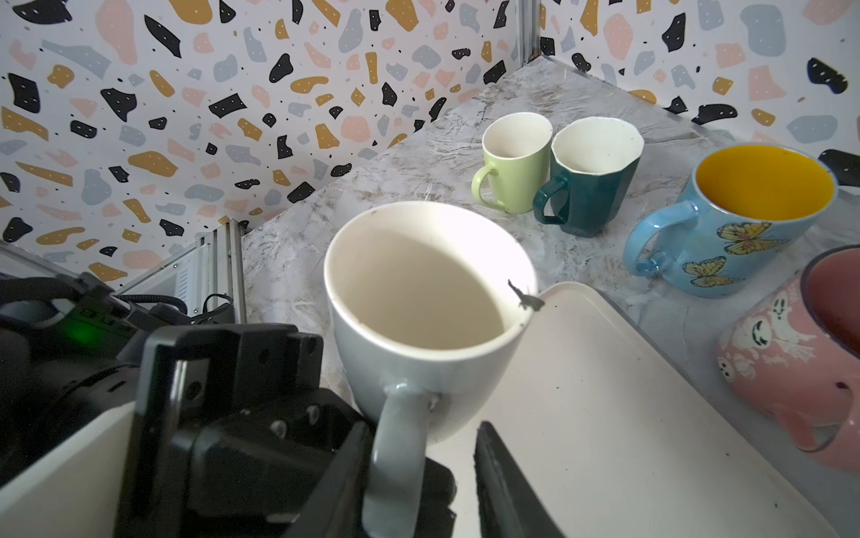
In a swap of the teal mug @ (598,146) and the pink mug @ (777,350), is the teal mug @ (598,146)'s trip across the image toward the left or right? Return JSON.
Answer:
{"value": "right"}
Would the claim 'the teal mug @ (598,146) sits to the left of the pink mug @ (777,350) from the camera's view' be accurate? Return JSON.
Answer:
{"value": "yes"}
